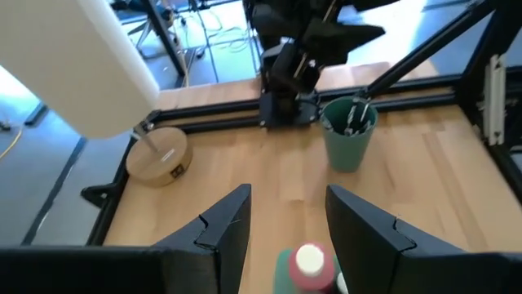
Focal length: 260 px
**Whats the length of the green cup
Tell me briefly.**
13.4 centimeters end to end.

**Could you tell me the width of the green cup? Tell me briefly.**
Just about 7.1 centimeters.

